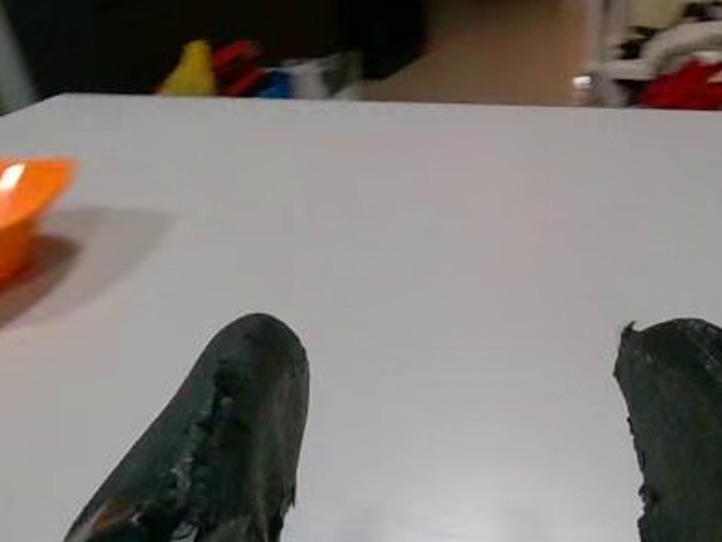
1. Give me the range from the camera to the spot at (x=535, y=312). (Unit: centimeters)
36.7 centimeters
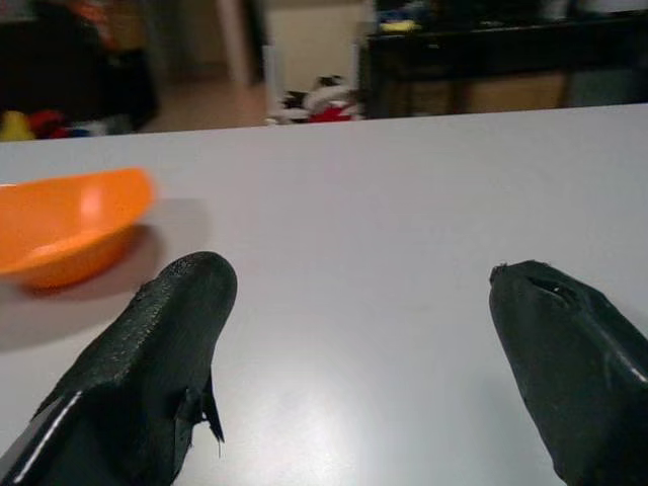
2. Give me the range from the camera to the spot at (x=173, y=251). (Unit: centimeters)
38.2 centimeters
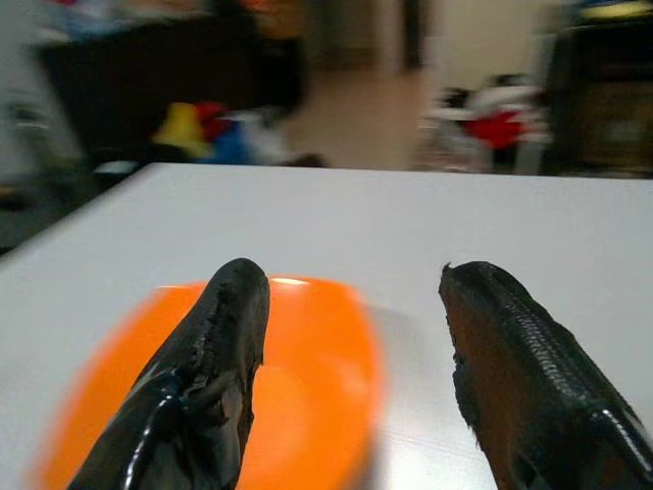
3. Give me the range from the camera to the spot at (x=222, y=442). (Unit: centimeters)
6.4 centimeters
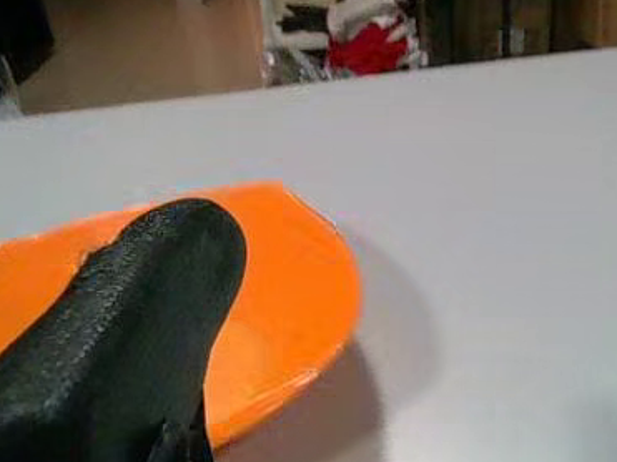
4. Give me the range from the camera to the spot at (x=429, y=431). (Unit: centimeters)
29.1 centimeters
